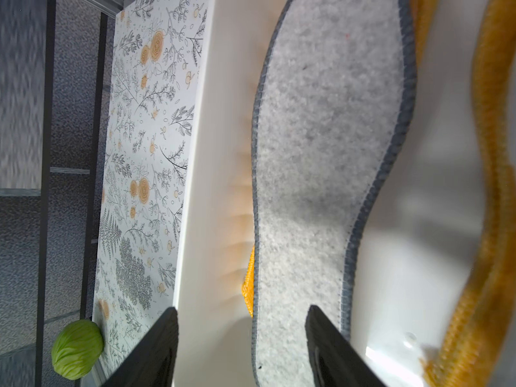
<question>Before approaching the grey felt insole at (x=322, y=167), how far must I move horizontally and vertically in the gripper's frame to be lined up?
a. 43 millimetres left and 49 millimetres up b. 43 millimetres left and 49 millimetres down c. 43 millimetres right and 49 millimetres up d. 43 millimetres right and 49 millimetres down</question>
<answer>c</answer>
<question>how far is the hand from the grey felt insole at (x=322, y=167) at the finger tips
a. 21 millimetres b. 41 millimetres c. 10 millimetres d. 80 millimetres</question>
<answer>d</answer>
